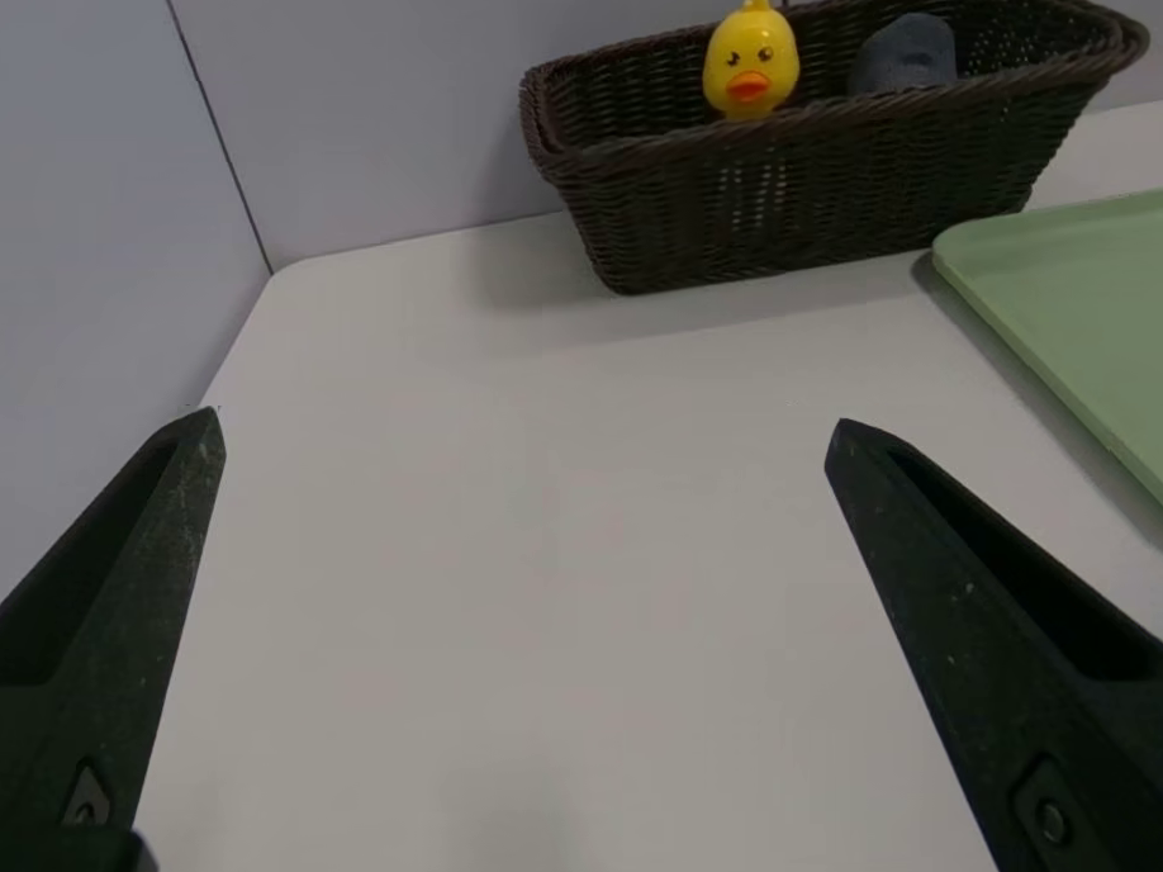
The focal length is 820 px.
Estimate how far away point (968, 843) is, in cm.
21.6
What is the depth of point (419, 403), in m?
0.456
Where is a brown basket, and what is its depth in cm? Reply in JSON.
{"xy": [711, 200], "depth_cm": 43.2}
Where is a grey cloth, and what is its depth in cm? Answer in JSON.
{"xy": [908, 55], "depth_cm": 48.3}
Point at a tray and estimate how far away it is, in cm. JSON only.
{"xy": [1116, 287], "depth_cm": 38.9}
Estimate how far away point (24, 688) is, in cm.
7.2
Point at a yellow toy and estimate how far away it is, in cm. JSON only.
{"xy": [750, 65], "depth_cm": 43.6}
